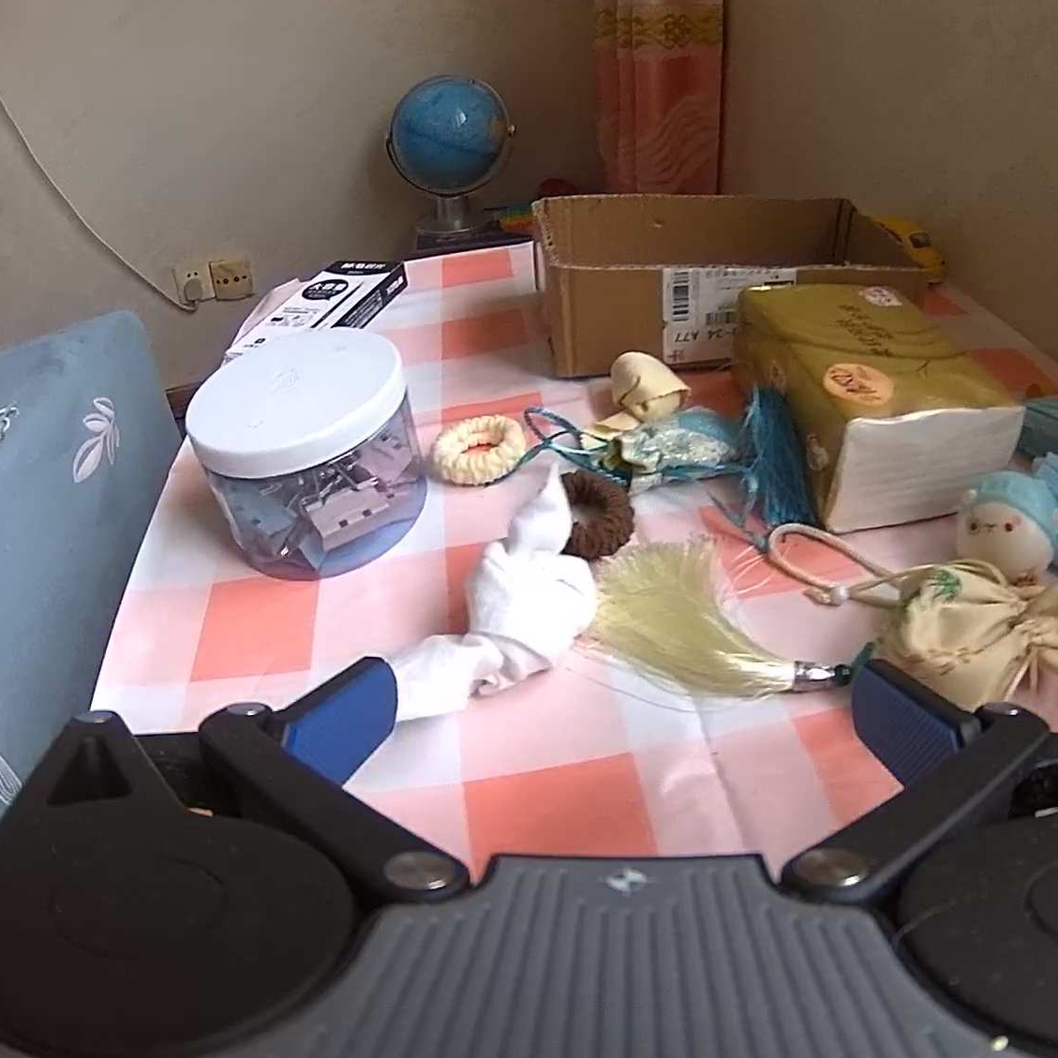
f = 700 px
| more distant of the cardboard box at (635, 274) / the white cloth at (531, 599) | cardboard box |
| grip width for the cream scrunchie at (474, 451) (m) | 0.046 |
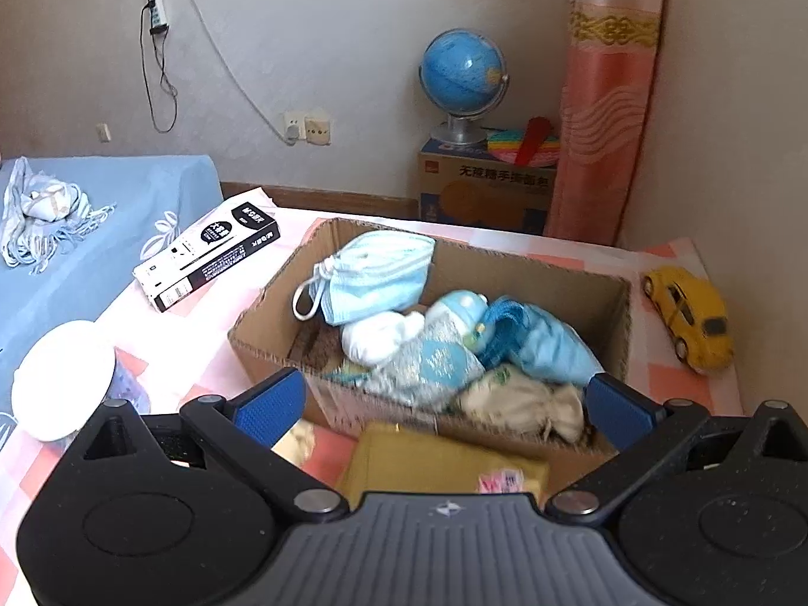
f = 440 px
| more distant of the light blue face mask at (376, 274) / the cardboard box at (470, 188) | cardboard box |
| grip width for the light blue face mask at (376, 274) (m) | 0.052 |
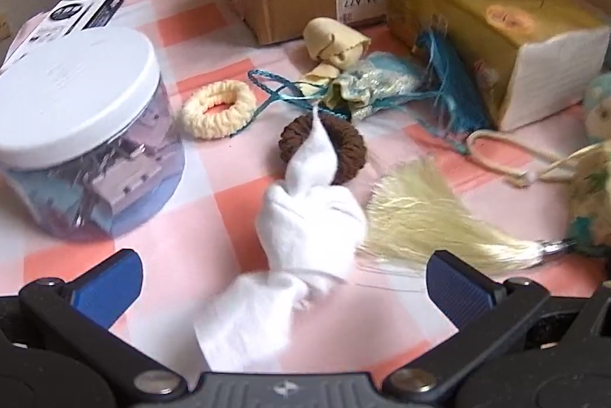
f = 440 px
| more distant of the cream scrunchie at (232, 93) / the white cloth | cream scrunchie |
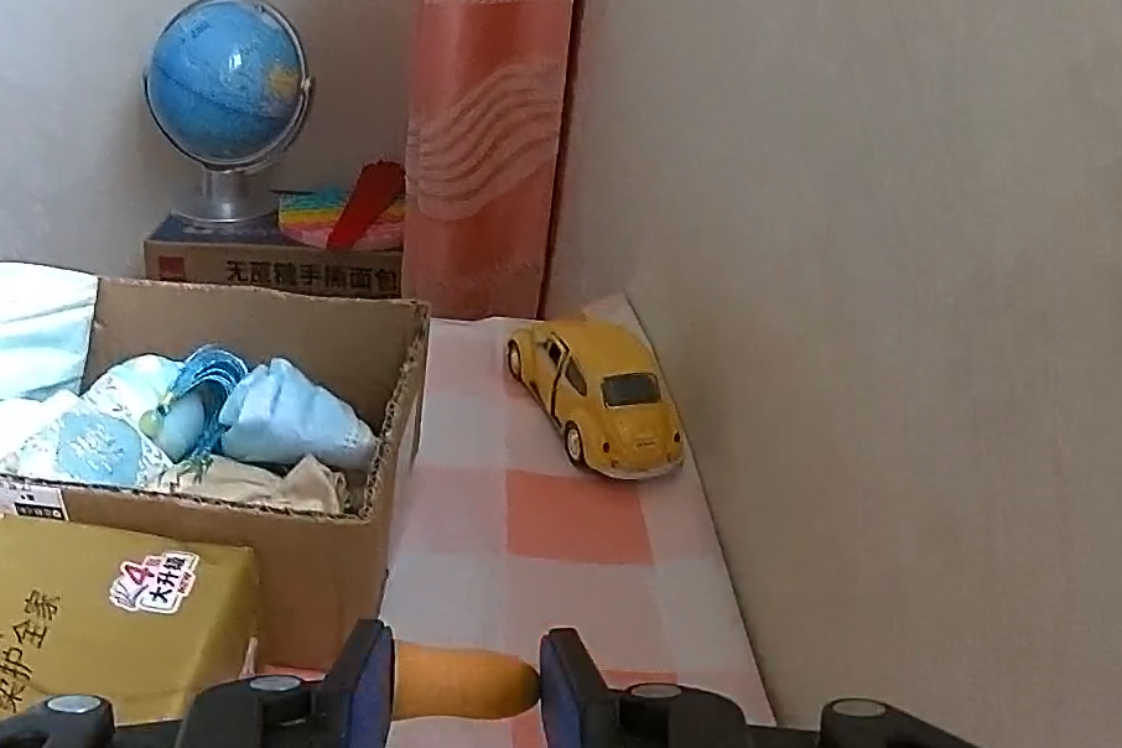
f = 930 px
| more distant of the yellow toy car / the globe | globe |
